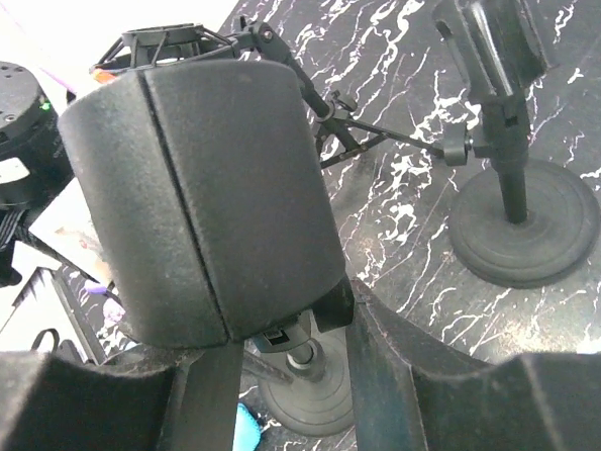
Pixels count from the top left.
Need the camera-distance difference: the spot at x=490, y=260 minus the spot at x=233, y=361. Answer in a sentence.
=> Seen from the camera, the spot at x=490, y=260 lies further off than the spot at x=233, y=361 by about 22.7 centimeters.
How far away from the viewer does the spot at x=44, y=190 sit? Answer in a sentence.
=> Looking through the camera, the spot at x=44, y=190 is about 20.7 centimeters away.
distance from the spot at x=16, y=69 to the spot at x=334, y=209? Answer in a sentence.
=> The spot at x=16, y=69 and the spot at x=334, y=209 sit about 31.9 centimeters from each other.
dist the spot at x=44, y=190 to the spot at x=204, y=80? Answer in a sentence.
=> From the spot at x=44, y=190 to the spot at x=204, y=80 it is 16.9 centimeters.
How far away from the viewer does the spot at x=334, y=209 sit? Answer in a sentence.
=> The spot at x=334, y=209 lies at roughly 45.4 centimeters from the camera.
